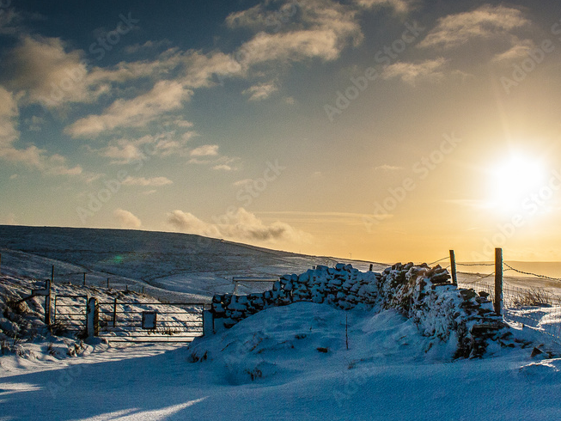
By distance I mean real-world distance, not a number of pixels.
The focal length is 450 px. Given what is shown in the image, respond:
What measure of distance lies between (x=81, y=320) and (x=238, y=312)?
6.24 meters

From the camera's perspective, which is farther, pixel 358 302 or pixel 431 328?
pixel 358 302

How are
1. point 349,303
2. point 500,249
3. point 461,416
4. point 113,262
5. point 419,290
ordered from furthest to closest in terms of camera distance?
1. point 113,262
2. point 349,303
3. point 419,290
4. point 500,249
5. point 461,416

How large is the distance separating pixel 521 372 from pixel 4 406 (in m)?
7.40

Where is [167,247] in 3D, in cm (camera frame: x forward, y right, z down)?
(6256, -1500, 510)

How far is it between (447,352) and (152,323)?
564 inches

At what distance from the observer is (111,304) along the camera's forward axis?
22.3 meters

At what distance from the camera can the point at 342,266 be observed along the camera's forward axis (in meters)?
15.8

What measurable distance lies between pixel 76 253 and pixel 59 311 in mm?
36212

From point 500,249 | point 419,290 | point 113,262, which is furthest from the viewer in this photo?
point 113,262

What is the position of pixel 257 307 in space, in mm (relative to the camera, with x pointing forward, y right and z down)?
(15382, -742, 3269)

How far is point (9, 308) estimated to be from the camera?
1538 cm

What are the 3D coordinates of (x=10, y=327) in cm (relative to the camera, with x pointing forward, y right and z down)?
(1445, -813, 357)

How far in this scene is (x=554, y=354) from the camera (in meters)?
6.66

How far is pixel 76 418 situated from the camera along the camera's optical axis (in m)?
6.32

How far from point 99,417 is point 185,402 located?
4.65ft

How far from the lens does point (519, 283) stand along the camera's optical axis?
51.4m

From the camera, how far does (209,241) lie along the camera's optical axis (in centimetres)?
7374

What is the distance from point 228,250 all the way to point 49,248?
2262 cm

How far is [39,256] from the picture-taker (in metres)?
45.3

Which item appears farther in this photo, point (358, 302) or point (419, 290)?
point (358, 302)

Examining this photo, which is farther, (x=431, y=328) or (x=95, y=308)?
(x=95, y=308)

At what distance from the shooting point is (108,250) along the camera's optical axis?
55987 millimetres
